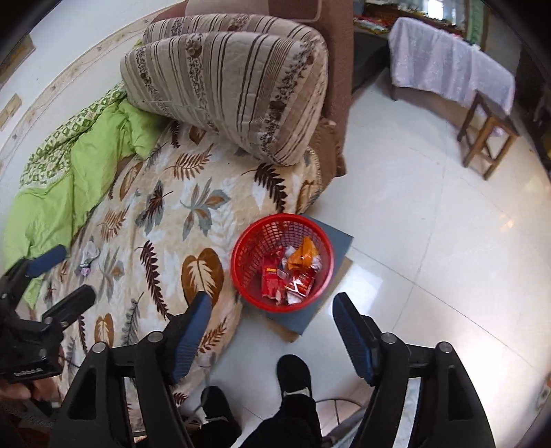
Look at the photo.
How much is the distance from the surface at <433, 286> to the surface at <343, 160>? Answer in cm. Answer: 65.7
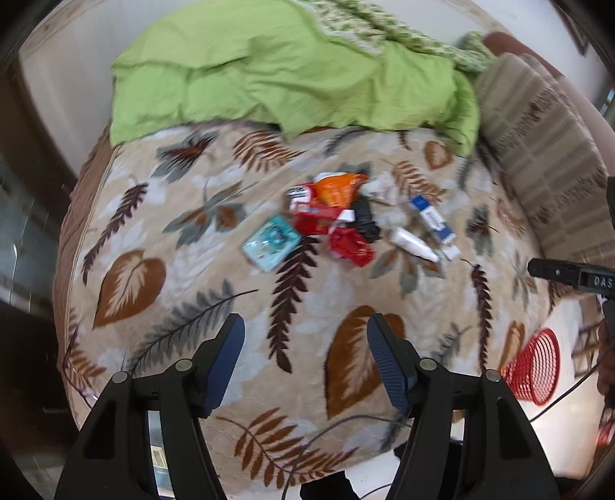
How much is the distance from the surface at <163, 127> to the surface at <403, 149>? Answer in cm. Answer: 60.7
